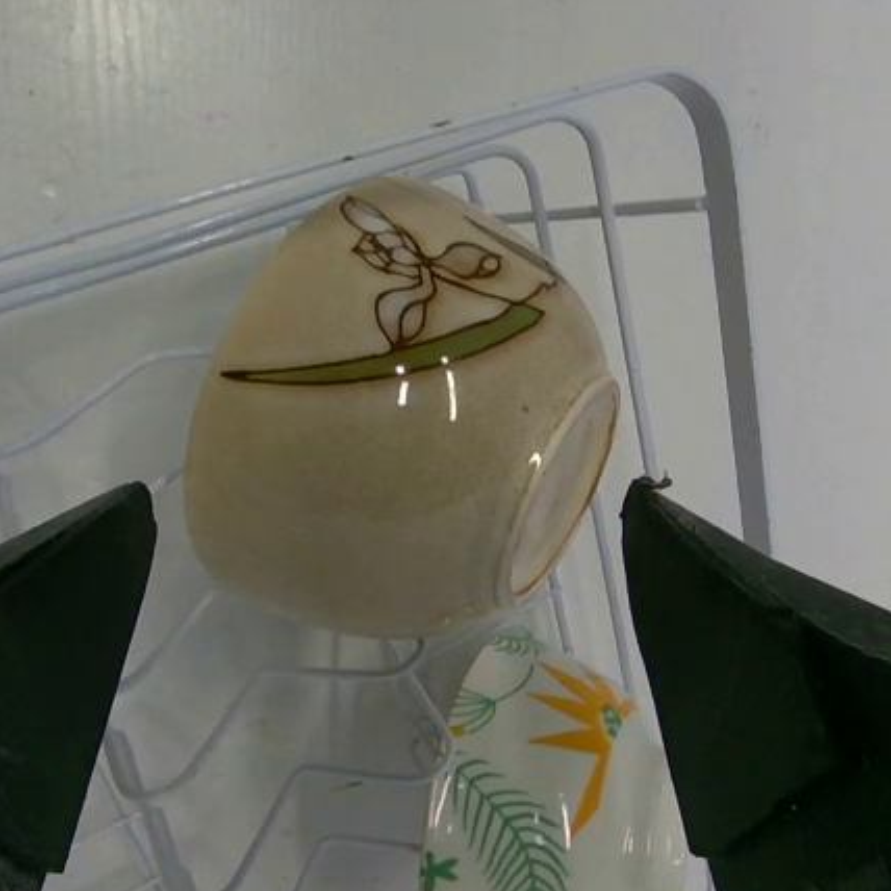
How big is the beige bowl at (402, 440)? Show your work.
Real span ≈ 9.9 cm
Opposite edges: (306, 618), (502, 225)
Span in the image = √((502 - 306)² + (618 - 225)²) = 439 px
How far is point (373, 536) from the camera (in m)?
0.17
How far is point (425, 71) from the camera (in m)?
0.27
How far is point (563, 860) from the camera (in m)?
0.22
